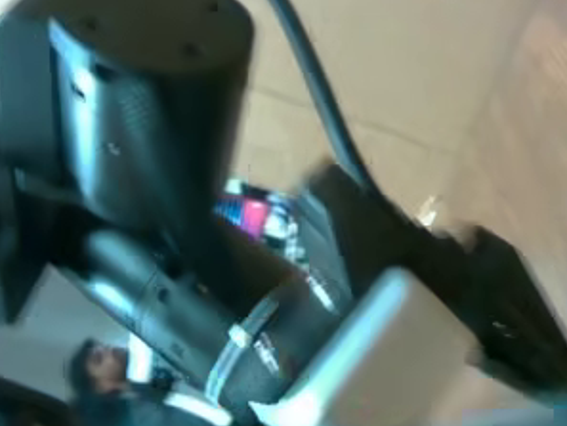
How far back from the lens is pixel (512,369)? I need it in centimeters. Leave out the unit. 20.2
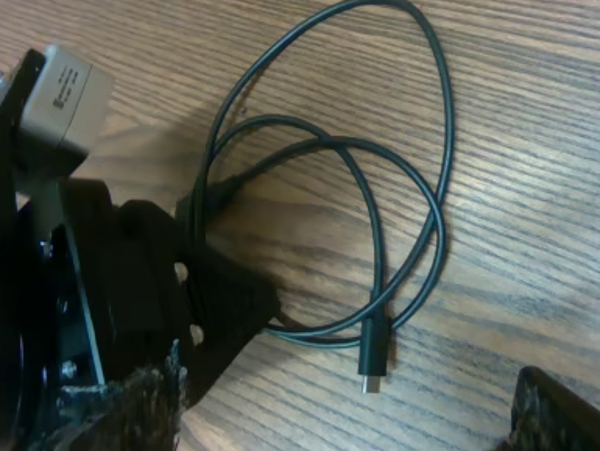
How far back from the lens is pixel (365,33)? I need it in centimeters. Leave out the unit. 23.3
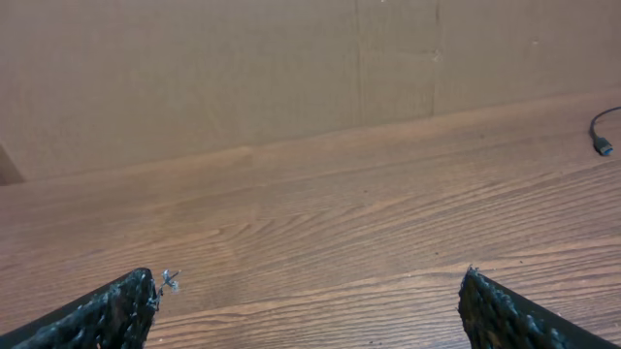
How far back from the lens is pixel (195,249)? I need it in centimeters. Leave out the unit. 37.2
